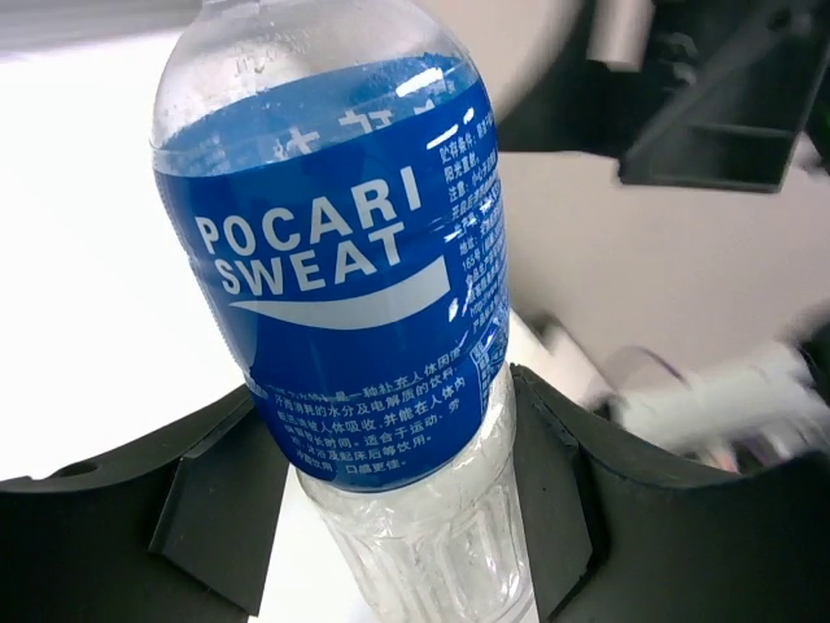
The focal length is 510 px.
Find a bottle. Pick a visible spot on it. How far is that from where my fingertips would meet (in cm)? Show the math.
Where the fingertips would meet: at (396, 375), depth ~ 14.9 cm
Bottle: at (327, 156), depth ~ 6.9 cm
Forward = object depth - fingertip depth = 6.9 - 14.9 = -8.0 cm
Right of the fingertips ~ -0.6 cm
Down from the fingertips ~ -4.0 cm
Total distance = sqrt(forward**2 + right**2 + down**2) = sqrt((-8.0)**2 + (-0.6)**2 + (-4.0)**2) = 9.0 cm
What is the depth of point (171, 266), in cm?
49.6
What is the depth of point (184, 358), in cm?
46.2
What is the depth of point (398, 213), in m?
0.074
